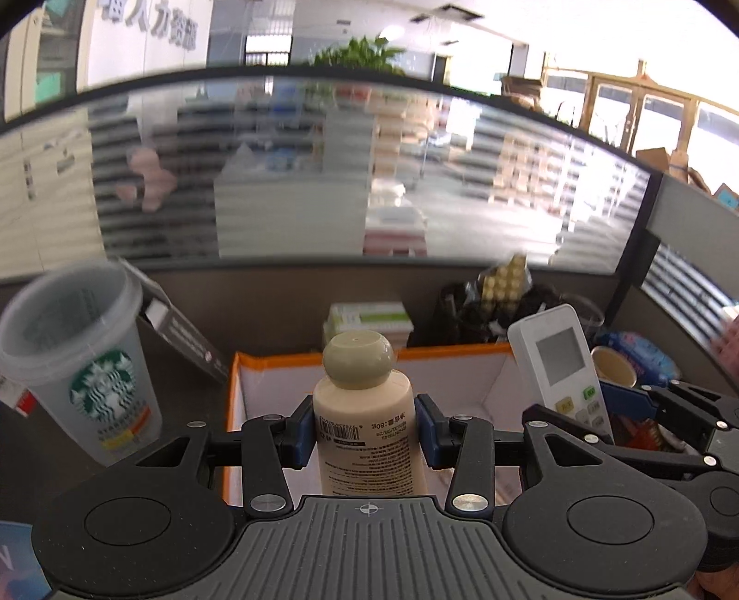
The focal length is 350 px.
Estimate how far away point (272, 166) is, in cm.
32.0
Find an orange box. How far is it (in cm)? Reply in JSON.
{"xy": [277, 360], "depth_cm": 29.6}
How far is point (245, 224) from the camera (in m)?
0.351
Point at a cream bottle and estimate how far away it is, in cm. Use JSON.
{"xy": [365, 416], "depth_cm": 11.1}
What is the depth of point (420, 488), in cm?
12.8
